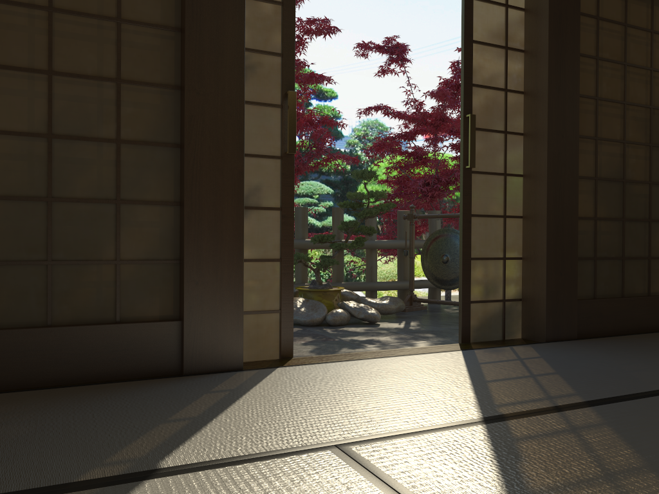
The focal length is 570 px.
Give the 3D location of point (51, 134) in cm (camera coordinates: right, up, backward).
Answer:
(-109, 44, -225)

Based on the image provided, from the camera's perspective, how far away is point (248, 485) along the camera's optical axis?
1.31m

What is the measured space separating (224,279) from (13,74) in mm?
1142

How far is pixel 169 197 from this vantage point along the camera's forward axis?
245 cm

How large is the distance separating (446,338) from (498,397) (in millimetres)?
1944

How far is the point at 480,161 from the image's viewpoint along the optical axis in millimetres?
3312

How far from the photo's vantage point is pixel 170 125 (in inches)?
96.6

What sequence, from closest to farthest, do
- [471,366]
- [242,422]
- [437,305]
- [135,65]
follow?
[242,422] < [135,65] < [471,366] < [437,305]

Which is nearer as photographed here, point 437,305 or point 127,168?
point 127,168

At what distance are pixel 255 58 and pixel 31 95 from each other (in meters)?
1.00

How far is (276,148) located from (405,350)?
4.09 ft

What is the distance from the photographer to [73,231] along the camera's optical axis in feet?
7.53

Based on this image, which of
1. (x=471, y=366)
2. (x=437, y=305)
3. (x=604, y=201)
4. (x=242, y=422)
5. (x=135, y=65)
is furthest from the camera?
(x=437, y=305)

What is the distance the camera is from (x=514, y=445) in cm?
158

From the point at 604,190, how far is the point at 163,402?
296cm

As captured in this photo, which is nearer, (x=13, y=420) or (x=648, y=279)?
(x=13, y=420)

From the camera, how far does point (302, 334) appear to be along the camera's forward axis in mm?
4127

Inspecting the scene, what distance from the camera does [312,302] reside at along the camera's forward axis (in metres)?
4.72

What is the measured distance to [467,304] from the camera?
129 inches

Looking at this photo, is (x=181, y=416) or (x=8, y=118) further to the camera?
(x=8, y=118)

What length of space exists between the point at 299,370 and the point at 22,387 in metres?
1.09

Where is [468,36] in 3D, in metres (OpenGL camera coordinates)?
(0.79, 1.20, -3.25)

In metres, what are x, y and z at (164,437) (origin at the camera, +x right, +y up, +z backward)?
(-0.47, -0.54, -1.63)
